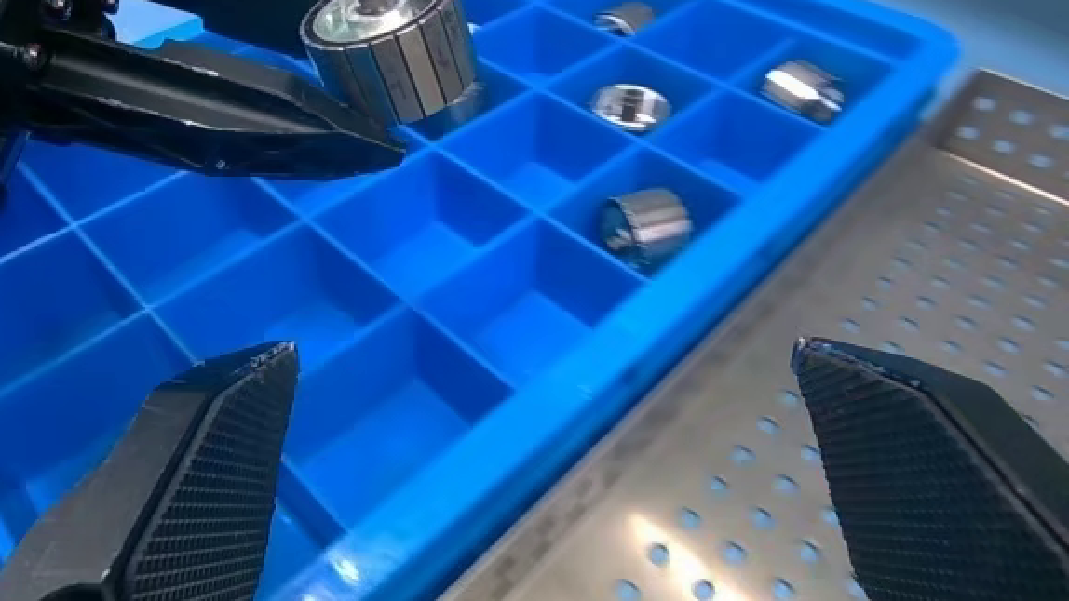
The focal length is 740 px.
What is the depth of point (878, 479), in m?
0.084
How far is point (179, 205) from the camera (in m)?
0.262
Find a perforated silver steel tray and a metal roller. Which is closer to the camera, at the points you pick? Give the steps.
Perforated silver steel tray: pixel (673, 588), depth ≈ 20.5 cm
Metal roller: pixel (388, 40), depth ≈ 15.8 cm
Comparison: 15.8 < 20.5
Closer to the camera: metal roller
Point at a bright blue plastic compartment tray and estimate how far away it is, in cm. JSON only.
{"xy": [455, 304], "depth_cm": 24.1}
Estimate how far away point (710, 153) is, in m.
0.324
